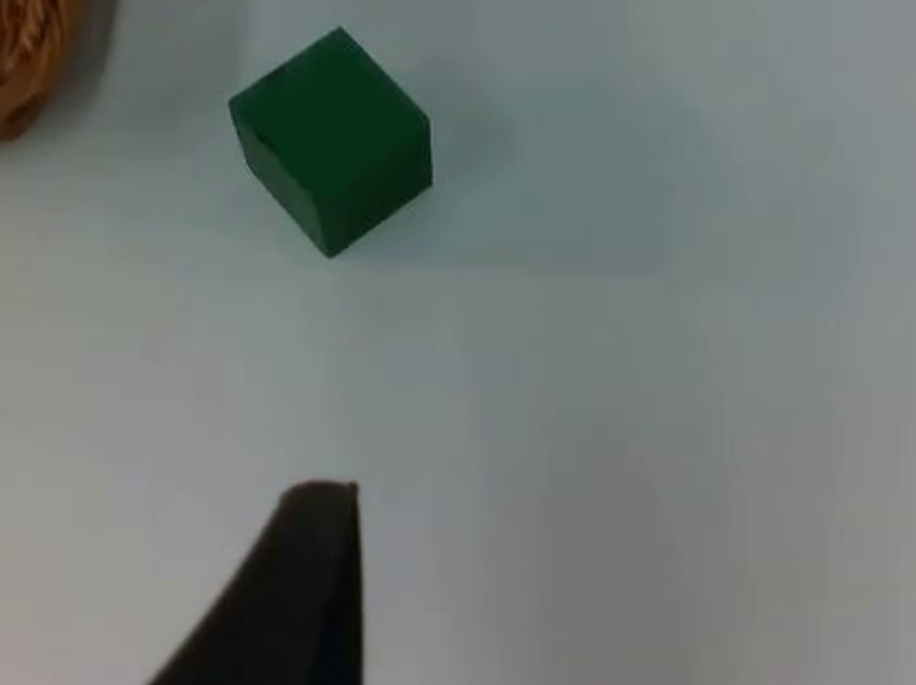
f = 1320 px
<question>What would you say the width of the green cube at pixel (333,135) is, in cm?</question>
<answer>Roughly 5.9 cm</answer>
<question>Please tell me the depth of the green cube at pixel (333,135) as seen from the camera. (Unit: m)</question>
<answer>Roughly 0.440 m</answer>
